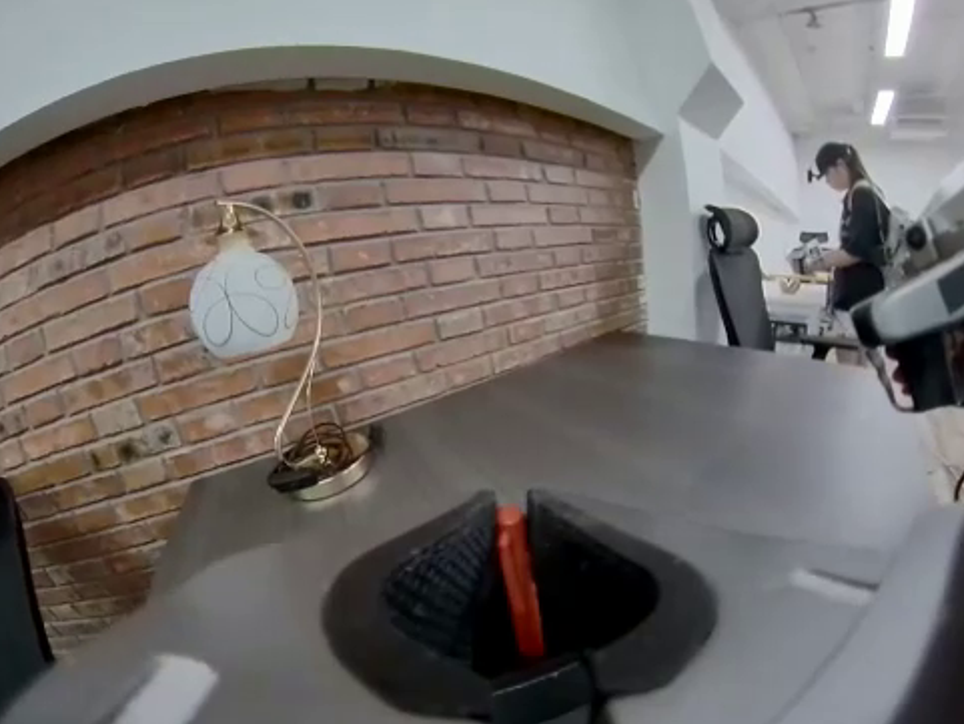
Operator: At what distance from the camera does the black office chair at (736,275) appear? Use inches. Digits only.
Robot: 32.5
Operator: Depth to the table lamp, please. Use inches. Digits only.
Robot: 10.2
